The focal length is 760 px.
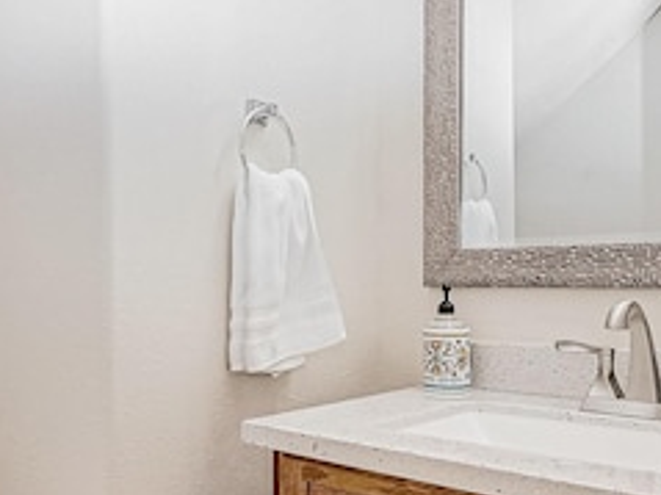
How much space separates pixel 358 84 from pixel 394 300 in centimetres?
45

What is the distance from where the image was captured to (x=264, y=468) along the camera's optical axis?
1392 mm

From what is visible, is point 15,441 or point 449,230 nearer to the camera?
point 15,441

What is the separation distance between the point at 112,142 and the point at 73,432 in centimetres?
46

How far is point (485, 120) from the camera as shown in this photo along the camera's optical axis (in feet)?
5.03

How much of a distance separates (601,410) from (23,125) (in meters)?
1.05

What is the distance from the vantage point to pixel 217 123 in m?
1.29

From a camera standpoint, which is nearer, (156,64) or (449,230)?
(156,64)

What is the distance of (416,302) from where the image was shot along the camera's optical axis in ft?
5.28

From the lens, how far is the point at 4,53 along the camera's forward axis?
1.31 metres

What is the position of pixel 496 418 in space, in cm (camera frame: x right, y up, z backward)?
(25, -27, -132)

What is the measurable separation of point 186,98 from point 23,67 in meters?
0.31

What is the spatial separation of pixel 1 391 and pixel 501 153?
1027 mm

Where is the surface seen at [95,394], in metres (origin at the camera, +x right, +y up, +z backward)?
(-0.36, -0.23, -1.13)

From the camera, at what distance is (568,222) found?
1448mm

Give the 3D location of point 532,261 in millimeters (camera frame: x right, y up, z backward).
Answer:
(339, -23, -1466)

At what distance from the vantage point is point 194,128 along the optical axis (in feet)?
4.09

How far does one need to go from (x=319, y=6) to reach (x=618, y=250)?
697 mm

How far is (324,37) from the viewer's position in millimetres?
1545

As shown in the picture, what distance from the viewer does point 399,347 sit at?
1.63 metres

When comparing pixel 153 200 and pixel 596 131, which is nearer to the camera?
pixel 153 200
